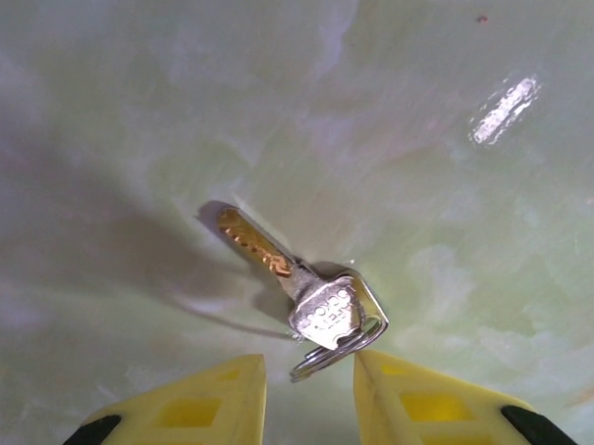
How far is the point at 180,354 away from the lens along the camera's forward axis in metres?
0.119

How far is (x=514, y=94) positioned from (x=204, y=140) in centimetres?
6.4

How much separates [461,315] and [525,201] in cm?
3.5

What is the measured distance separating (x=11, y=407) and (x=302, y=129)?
0.153 meters

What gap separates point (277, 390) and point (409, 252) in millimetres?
65

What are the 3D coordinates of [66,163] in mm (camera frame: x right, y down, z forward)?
(-55, -14, 90)

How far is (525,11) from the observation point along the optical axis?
6.6 cm

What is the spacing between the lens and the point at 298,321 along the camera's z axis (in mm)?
104

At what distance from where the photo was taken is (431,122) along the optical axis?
0.077 metres

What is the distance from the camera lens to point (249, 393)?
0.074 meters

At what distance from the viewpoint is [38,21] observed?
0.075 meters

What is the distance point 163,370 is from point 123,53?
95 millimetres

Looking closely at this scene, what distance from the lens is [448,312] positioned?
0.100m

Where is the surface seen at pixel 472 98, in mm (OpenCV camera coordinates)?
(35, -24, 74)

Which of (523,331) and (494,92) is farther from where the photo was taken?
(523,331)

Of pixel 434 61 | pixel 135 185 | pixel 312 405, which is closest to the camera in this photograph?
pixel 434 61

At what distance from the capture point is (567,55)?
69 millimetres

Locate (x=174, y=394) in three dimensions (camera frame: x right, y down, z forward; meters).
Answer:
(-0.023, 0.032, 0.072)

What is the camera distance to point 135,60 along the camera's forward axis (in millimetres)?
77

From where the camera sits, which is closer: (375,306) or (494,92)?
(494,92)

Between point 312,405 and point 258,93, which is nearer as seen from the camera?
point 258,93

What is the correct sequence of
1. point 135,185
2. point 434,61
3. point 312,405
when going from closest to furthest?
point 434,61, point 135,185, point 312,405

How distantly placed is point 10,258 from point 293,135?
88 mm
